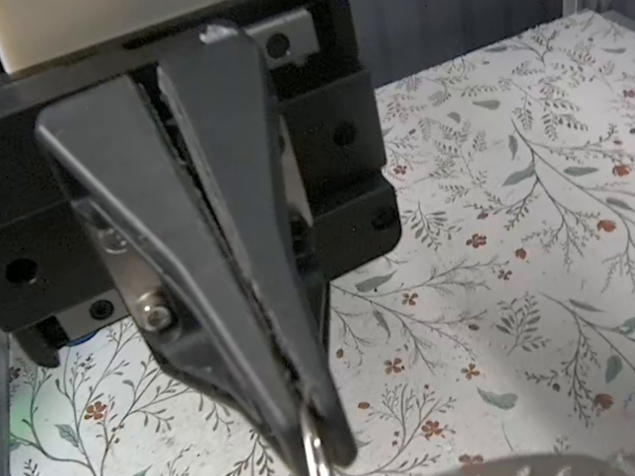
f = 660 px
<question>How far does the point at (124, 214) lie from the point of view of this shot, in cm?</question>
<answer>12.1cm</answer>
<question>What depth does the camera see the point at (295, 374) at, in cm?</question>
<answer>10.4cm</answer>
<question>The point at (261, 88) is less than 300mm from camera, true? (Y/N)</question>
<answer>Y</answer>
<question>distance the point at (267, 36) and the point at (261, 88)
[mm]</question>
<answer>33mm</answer>
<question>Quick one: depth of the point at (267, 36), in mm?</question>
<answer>163mm</answer>
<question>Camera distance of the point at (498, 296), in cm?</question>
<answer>48.6cm</answer>
